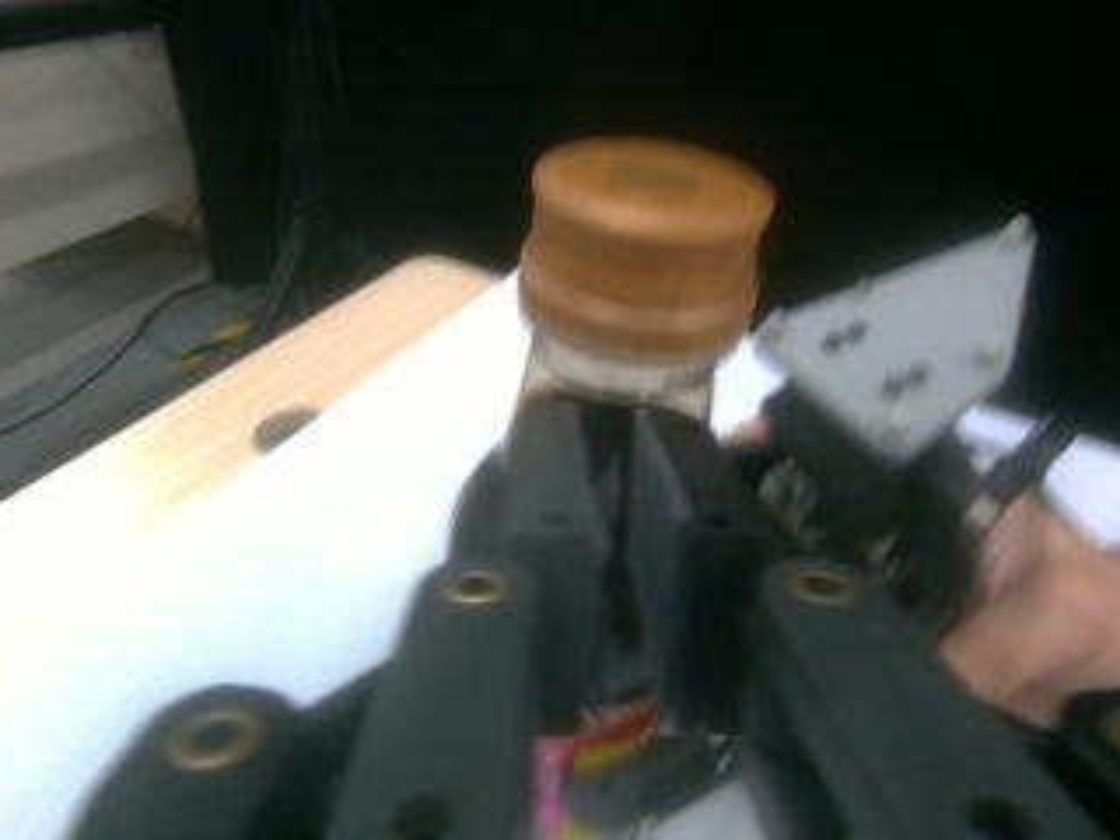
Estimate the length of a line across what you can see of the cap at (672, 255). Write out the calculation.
Actual span ≈ 3.6 cm
Endpoints: (533, 227), (756, 272)
Apparent span = √((756 − 533)² + (272 − 227)²) = 227 px
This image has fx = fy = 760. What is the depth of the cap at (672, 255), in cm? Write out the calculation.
Depth = focal length × actual span / apparent span = 760 × 3.6 / 227 = 12.1 cm
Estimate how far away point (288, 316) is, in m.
1.517
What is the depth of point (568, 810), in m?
0.186
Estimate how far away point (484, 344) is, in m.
0.527
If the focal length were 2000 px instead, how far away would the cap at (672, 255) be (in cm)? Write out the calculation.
Depth = focal length × actual span / apparent span = 2000 × 3.6 / 227 = 31.7 cm
